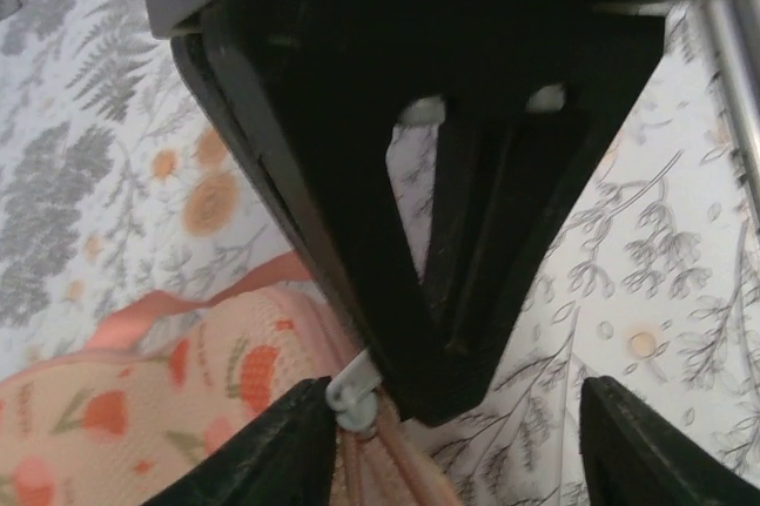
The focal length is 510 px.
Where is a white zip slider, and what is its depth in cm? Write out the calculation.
Pixel: (352, 403)
Edges: (347, 429), (357, 355)
Apparent size = sqrt((357 - 347)^2 + (429 - 355)^2) = 75 px
Real size: about 1.3 cm
Distance from the camera = focal length * real size / apparent size = 510 * 1.3 / 75 = 8.8 cm
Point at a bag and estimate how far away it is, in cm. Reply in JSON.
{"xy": [87, 432], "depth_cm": 18.8}
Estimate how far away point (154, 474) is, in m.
0.178
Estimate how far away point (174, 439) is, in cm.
17.1
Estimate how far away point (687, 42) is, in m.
0.222
